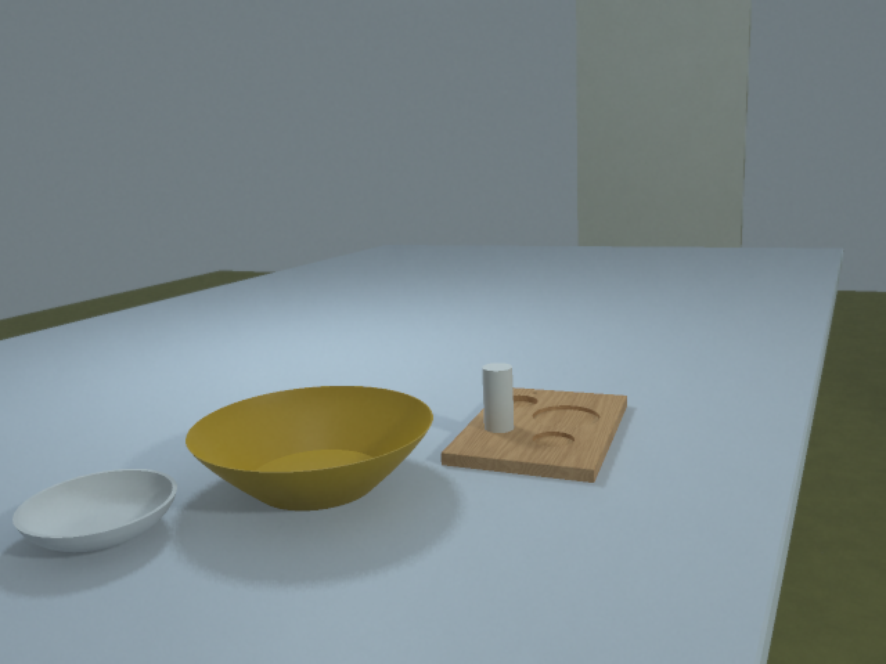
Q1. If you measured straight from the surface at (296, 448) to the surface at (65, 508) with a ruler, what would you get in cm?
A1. 17.2

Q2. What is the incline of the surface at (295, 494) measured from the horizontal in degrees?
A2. 46

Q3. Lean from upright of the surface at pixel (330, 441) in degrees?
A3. 48

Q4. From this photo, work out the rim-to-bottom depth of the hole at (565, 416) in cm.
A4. 0.4

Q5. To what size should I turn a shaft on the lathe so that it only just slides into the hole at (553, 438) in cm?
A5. 3.2

